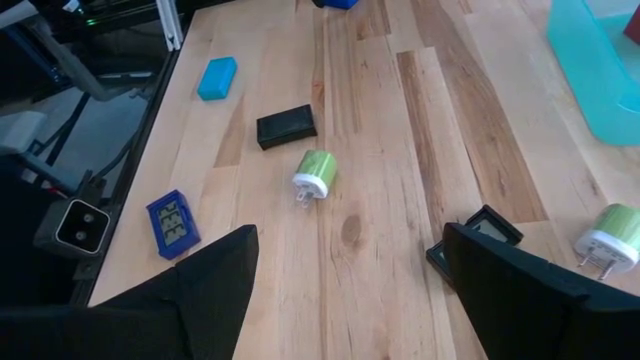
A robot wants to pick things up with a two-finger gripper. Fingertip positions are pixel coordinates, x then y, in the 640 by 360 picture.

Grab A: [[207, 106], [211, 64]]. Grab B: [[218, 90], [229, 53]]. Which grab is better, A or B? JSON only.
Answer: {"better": "A", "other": "finger_hits_object"}

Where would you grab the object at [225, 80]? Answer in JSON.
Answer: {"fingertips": [[201, 70], [248, 71]]}

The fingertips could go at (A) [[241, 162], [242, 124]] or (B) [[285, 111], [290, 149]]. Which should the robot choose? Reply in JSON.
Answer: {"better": "B", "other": "misses"}

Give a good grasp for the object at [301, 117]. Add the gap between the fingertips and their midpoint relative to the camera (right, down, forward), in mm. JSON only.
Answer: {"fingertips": [[283, 105], [294, 156]], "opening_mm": 78, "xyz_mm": [-41, -55, 355]}

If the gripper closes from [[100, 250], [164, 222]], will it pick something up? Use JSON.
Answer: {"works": false, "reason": "finger_hits_object"}

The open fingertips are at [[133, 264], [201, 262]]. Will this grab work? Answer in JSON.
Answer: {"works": false, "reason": "slips"}

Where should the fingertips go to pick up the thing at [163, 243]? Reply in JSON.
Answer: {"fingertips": [[150, 241], [202, 210]]}

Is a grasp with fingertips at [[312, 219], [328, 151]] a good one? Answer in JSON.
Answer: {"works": true}

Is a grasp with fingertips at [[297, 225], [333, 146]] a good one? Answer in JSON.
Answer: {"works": true}

